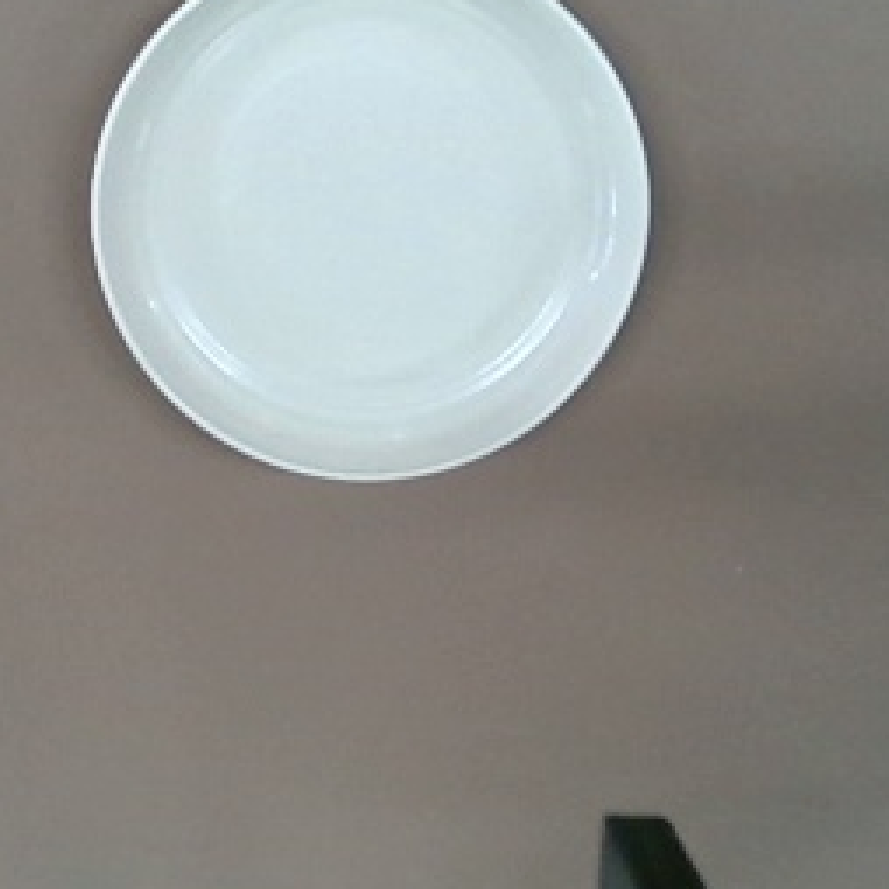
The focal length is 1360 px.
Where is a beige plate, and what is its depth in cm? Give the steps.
Location: (372, 208)
Edge pixels: (92, 208), (652, 208)
Span in the image = 652 − 92 = 560 px
Physical span ≈ 19.9 cm
Distance = focal length × physical span ÷ span in the image = 1360 × 19.9 ÷ 560 = 48.3 cm
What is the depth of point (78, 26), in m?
0.489
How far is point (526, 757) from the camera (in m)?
0.570
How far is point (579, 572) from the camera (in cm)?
54.5
